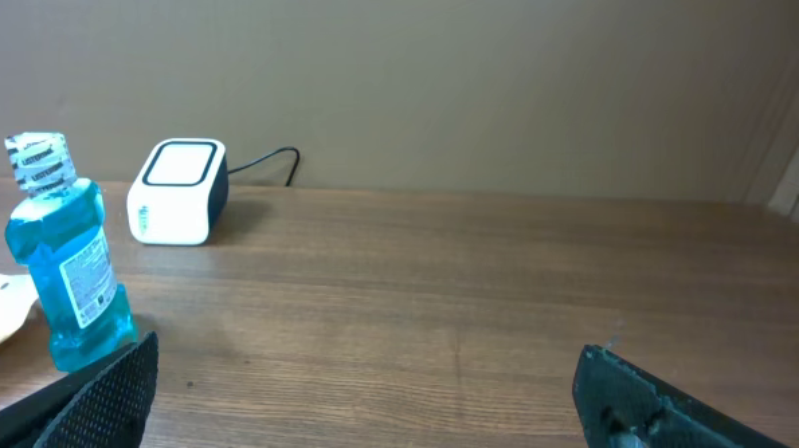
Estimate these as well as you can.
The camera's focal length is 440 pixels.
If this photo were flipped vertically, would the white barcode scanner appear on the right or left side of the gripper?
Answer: Left
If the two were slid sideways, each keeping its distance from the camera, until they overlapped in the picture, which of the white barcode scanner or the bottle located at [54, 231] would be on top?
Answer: The bottle
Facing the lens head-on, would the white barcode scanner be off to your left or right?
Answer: Right
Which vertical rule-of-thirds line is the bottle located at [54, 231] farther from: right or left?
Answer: Right
